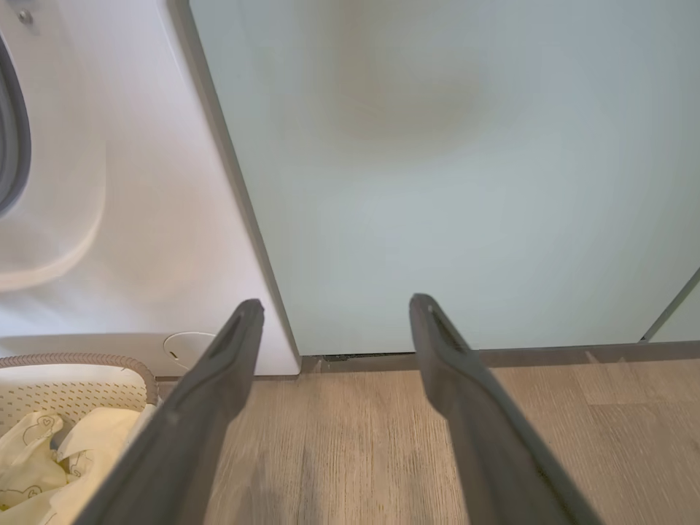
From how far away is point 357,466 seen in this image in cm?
43.8

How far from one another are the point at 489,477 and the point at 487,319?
357mm

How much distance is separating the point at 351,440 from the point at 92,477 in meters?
0.284

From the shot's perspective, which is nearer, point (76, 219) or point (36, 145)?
point (36, 145)

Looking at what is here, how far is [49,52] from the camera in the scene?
22.1 cm

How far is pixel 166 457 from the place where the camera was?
2.65 inches

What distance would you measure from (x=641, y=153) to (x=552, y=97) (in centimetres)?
8.9

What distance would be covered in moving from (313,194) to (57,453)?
1.485 ft

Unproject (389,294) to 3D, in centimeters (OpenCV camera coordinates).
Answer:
(4.0, 3.2, 36.7)

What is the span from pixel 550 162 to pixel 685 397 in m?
0.433

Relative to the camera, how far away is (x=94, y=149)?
265mm

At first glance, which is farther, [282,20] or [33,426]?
[33,426]

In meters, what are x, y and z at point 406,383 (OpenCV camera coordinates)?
(0.080, 0.170, 0.509)

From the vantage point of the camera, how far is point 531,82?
0.731ft

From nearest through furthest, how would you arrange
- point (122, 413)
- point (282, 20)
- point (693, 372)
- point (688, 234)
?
point (282, 20) → point (688, 234) → point (122, 413) → point (693, 372)

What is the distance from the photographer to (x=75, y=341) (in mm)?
440

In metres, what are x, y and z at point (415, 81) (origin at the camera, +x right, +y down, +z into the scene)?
(0.041, -0.112, 0.223)

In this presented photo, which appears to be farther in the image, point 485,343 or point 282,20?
point 485,343

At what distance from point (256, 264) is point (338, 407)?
25.9 cm

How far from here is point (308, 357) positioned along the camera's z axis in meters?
0.517

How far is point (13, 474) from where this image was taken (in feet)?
1.187

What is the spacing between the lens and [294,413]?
0.489 metres

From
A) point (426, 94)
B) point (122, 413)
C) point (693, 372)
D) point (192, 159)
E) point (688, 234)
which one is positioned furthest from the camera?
point (693, 372)
